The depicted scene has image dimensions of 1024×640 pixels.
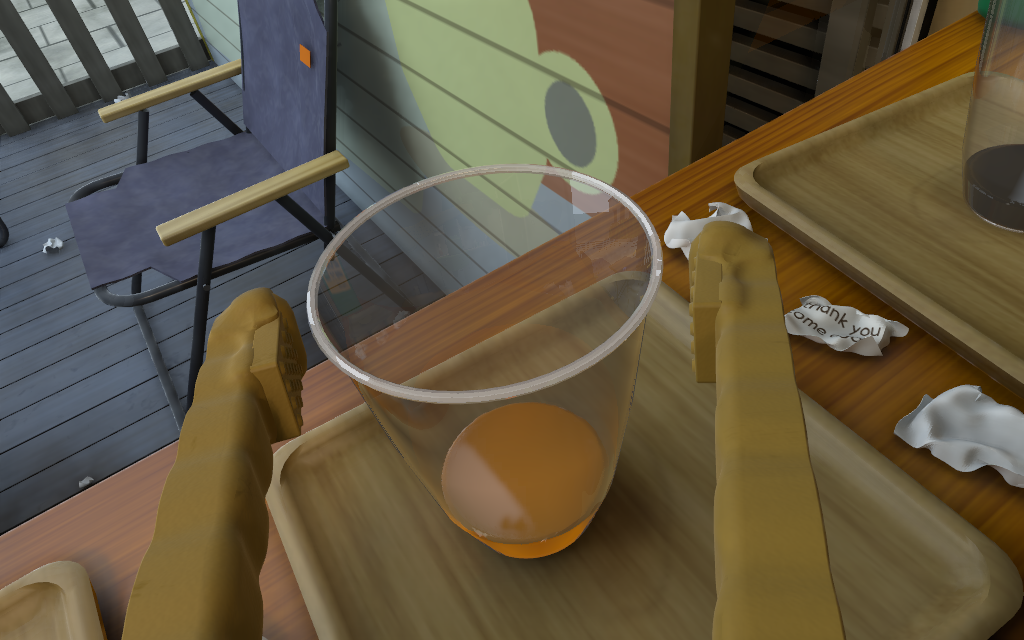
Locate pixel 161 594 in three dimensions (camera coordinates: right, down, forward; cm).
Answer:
(-4.3, 3.3, 8.3)

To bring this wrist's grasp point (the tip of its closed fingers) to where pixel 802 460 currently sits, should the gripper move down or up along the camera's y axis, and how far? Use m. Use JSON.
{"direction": "down", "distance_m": 0.023}

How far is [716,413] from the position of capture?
0.104m

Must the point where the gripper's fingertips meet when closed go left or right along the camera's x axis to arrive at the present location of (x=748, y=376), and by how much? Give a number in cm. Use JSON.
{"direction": "right", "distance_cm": 4.3}

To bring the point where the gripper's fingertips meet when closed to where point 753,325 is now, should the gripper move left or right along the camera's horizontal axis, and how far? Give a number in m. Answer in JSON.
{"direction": "right", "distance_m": 0.049}

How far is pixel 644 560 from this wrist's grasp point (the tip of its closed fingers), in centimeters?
12.1

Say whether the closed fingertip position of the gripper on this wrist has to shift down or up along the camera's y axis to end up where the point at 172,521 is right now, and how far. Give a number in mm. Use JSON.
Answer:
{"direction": "down", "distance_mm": 34}

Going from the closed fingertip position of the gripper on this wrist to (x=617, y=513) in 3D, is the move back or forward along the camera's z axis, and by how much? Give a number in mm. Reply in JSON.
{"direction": "forward", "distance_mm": 80}

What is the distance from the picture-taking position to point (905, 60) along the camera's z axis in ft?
1.566

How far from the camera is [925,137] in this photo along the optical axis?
397 millimetres

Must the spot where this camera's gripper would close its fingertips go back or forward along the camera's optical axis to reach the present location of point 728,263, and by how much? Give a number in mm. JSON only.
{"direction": "back", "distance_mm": 25}

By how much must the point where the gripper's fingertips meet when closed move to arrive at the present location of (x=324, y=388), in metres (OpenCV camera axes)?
(-0.084, 0.038, 0.153)

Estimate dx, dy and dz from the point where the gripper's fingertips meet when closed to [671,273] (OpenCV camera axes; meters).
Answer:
(0.087, -0.019, 0.179)

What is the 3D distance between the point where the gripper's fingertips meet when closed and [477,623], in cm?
12.2

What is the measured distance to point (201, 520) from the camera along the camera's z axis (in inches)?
3.82

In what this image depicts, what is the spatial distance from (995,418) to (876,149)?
0.192 m

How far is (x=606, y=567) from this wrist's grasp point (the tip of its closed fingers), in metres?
0.118

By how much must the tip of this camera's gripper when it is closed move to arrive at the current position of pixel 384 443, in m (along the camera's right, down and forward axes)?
(-0.049, 0.057, 0.116)

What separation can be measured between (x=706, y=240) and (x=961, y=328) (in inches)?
7.54

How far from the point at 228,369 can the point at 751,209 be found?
1.038ft
